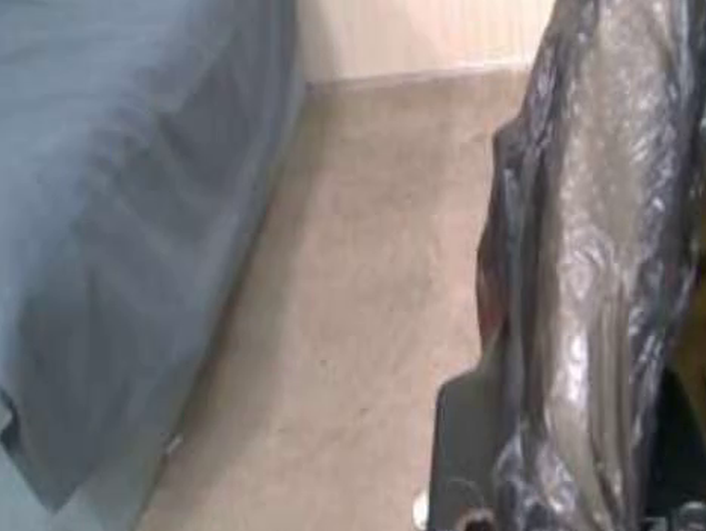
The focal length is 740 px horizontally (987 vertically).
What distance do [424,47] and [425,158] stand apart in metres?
0.24

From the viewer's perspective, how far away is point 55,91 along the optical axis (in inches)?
30.27

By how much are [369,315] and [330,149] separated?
14.01 inches

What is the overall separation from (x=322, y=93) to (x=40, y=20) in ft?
1.83

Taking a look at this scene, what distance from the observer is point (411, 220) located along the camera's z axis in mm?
1071

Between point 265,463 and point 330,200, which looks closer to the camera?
point 265,463

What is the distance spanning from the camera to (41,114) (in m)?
0.74

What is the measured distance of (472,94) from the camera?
1.27 metres

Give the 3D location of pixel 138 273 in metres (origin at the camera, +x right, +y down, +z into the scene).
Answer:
(-0.188, 0.007, 0.710)

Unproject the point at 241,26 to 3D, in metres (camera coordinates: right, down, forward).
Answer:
(-0.135, -0.225, 0.991)

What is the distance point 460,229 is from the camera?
1.03 m

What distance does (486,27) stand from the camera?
4.286 ft

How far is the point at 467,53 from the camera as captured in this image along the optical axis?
1335 millimetres

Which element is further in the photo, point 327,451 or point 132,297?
point 327,451

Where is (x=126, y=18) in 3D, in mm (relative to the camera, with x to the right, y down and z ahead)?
(-240, -199, 873)

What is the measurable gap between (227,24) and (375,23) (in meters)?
0.45

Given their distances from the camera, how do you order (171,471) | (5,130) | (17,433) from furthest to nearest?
1. (171,471)
2. (5,130)
3. (17,433)

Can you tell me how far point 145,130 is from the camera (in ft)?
2.48

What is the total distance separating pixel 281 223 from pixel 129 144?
0.42 metres

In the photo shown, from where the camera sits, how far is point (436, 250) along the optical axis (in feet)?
3.32

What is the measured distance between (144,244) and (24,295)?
14.1 cm

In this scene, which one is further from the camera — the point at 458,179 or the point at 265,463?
the point at 458,179

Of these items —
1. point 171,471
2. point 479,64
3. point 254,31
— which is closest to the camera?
point 171,471
